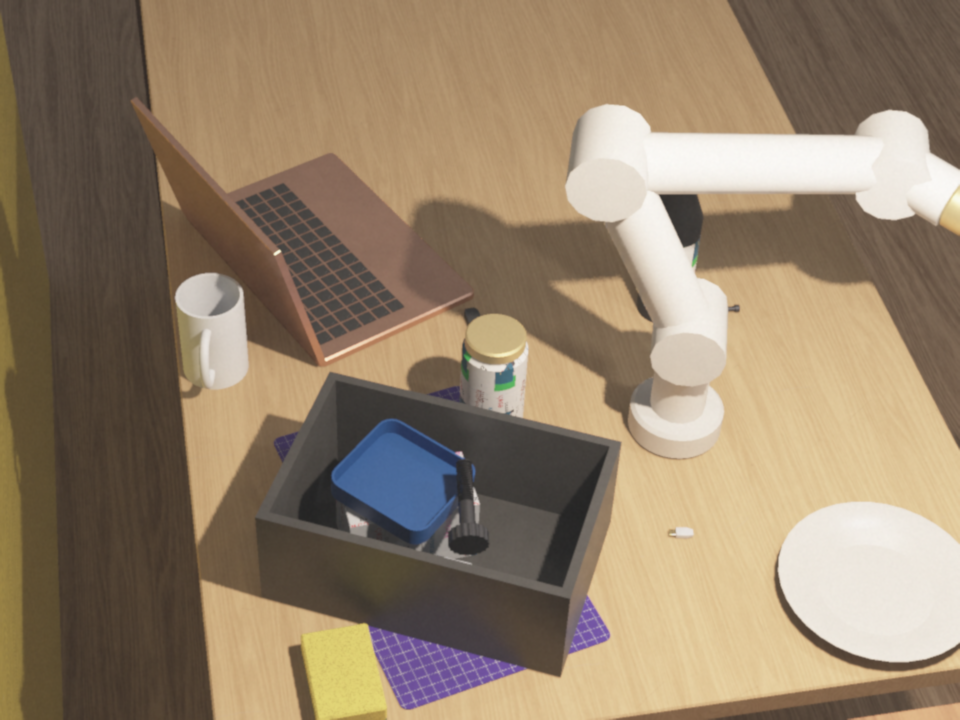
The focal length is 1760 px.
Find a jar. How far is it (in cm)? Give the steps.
Pixel: (494, 364)
Endpoints: (490, 409), (497, 314)
Span in pixels = sqrt((497 - 490)^2 + (409 - 314)^2) = 95 px
Actual span ≈ 9.9 cm
Depth = focal length * actual span / span in pixels = 1760 * 9.9 / 95 = 183.4 cm
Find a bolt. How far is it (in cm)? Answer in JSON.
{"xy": [467, 528], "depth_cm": 162.5}
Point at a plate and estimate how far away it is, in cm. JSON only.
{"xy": [874, 580], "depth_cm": 174.7}
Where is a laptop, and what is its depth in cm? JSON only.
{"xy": [322, 246], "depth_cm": 205.8}
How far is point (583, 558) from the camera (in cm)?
160.3
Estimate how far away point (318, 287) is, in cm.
200.7
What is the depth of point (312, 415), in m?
1.717
